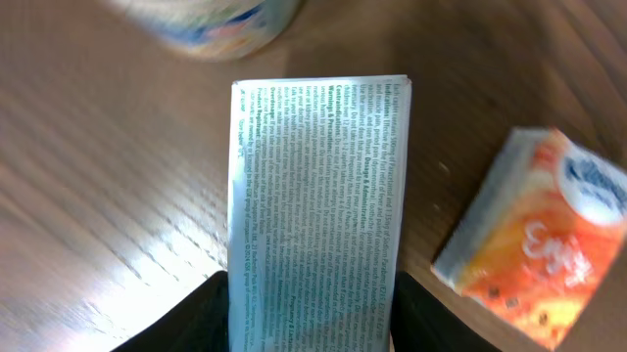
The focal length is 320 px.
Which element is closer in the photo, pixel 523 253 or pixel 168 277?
pixel 523 253

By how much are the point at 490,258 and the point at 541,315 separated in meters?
0.030

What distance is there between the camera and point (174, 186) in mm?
135

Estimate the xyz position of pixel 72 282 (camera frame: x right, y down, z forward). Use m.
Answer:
(-0.105, 0.046, 0.136)

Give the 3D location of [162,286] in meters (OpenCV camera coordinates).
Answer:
(-0.068, 0.048, 0.139)

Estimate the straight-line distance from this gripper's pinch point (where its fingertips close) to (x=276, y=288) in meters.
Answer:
0.015

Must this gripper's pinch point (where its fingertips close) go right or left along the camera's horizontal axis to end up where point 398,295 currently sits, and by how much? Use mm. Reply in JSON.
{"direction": "right", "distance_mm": 23}

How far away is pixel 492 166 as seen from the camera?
5.59 inches

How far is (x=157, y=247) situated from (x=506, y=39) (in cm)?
17.6

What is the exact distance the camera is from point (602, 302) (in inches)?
5.97

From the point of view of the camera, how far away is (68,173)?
13.2cm

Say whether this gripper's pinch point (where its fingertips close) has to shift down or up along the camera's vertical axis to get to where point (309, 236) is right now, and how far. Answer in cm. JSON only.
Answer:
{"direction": "up", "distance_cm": 1.8}

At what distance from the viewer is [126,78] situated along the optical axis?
0.129 m

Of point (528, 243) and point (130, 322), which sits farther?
point (130, 322)

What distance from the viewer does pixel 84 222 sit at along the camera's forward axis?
0.440 ft

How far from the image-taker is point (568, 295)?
11.8 cm

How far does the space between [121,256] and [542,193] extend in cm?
17.0

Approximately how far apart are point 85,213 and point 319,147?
4.41 inches

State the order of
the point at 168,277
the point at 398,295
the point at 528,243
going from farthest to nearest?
the point at 168,277, the point at 528,243, the point at 398,295

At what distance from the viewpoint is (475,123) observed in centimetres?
14.0

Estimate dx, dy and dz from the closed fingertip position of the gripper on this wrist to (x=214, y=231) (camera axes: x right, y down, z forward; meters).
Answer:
(-0.043, -0.010, 0.042)

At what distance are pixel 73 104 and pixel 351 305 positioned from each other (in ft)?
0.439

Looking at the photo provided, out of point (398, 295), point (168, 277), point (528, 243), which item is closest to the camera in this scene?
point (398, 295)

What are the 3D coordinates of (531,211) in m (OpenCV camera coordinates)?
(0.078, 0.013, 0.115)

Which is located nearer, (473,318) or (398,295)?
(398,295)

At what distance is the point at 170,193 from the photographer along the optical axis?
13.5cm

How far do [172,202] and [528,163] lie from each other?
143 millimetres
